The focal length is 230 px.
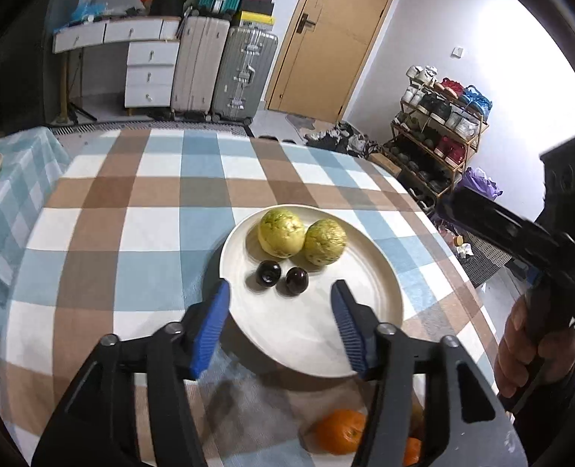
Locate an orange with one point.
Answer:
(339, 431)

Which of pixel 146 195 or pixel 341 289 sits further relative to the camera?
pixel 146 195

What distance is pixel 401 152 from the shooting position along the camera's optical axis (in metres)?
1.857

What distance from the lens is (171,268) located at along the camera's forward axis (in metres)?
0.221

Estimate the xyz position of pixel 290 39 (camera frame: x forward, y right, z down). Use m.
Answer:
(1.952, 0.050, -2.217)

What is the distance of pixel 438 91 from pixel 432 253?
1.773m

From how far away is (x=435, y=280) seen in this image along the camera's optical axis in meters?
0.356

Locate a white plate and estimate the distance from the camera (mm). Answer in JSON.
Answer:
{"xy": [361, 289], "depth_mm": 282}

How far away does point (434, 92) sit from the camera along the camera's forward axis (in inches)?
54.45

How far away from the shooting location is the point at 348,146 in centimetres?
224.9

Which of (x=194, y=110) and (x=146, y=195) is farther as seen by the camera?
(x=194, y=110)

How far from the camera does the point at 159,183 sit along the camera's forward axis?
0.301 metres

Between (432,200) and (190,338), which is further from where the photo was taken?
(432,200)

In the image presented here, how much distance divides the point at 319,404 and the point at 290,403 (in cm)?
2.9

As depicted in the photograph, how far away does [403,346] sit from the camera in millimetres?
67

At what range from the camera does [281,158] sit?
18.42 inches

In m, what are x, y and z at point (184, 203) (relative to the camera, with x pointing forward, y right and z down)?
(0.292, -0.140, -0.041)

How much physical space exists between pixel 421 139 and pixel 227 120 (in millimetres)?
1715

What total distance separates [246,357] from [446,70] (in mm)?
2713
